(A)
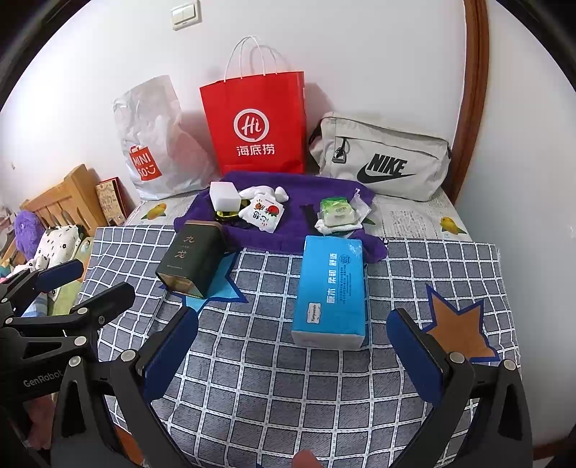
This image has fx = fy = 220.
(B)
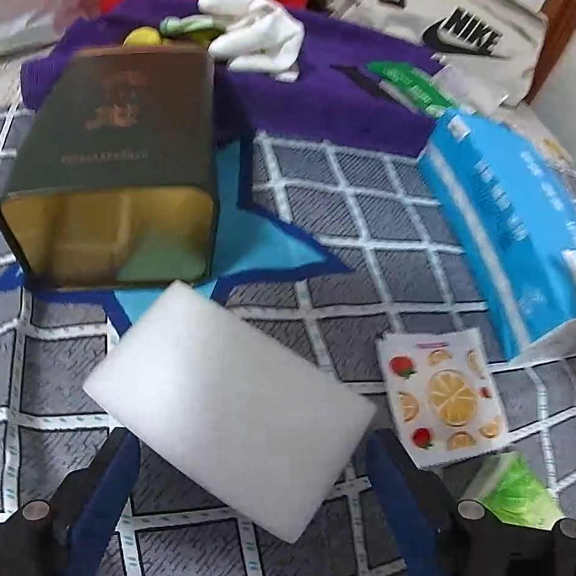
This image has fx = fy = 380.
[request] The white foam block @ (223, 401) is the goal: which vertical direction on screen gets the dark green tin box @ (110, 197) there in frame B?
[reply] down
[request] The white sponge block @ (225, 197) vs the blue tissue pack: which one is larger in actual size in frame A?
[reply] blue tissue pack
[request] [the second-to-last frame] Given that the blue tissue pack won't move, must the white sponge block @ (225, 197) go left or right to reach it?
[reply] right
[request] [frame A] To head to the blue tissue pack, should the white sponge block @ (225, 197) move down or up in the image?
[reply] down
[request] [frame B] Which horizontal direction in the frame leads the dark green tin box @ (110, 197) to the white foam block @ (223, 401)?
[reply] right
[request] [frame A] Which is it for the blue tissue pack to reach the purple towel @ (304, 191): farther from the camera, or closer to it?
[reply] farther
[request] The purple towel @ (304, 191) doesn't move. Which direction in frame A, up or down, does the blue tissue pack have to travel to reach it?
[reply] up
